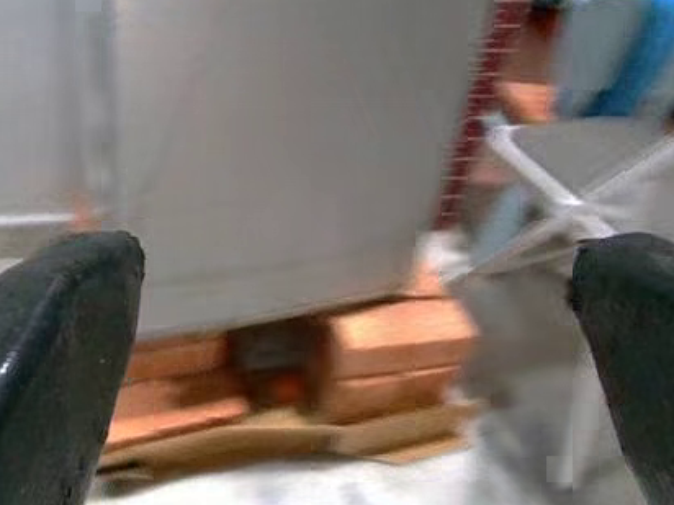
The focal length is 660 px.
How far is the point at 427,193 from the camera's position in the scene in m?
0.893

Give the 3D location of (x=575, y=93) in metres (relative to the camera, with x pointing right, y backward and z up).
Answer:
(0.423, -1.176, 0.283)

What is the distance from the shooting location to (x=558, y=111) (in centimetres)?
121.5

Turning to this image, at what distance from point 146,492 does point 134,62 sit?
22.79 inches

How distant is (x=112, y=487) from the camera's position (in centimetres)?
89.2

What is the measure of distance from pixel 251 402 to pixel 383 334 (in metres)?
0.241

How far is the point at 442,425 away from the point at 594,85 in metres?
0.642

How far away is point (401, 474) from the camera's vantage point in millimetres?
987

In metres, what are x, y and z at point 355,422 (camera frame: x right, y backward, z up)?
(0.027, -0.989, -0.248)

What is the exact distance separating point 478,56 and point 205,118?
347 millimetres

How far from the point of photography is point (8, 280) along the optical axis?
0.241 ft

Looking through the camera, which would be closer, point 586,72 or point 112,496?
point 112,496

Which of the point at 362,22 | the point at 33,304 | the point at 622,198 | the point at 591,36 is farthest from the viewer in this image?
the point at 591,36

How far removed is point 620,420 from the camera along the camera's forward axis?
93 millimetres

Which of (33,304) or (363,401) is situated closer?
(33,304)

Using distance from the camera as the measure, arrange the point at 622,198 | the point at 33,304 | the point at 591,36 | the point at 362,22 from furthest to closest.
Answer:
the point at 591,36, the point at 622,198, the point at 362,22, the point at 33,304

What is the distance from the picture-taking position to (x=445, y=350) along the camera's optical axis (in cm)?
96.7

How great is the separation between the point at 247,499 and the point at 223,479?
0.044 m

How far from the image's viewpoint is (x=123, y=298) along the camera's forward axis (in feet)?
0.306

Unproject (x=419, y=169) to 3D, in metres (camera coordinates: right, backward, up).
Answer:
(0.107, -0.861, 0.109)

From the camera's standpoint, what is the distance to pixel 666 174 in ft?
3.384

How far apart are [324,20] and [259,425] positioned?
55.5 centimetres
